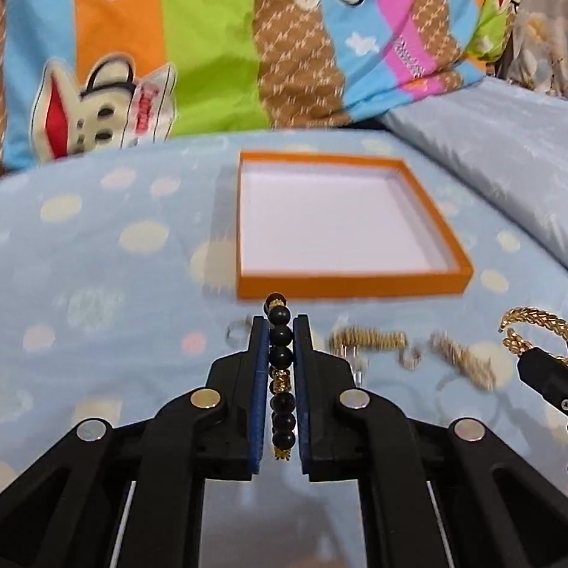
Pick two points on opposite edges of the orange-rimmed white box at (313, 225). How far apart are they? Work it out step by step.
Actual size ≈ 21.3 cm
Edge pixels: (237, 225), (448, 225)
Size in the image = 448 − 237 = 211 px
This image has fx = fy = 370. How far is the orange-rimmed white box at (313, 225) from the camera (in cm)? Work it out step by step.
Distance = focal length × actual size ÷ size in the image = 370 × 21.3 ÷ 211 = 37.4 cm
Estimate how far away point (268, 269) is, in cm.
32.2
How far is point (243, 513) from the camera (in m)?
0.17
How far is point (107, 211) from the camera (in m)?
0.36
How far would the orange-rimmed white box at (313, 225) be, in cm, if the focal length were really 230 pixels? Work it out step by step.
Distance = focal length × actual size ÷ size in the image = 230 × 21.3 ÷ 211 = 23.2 cm
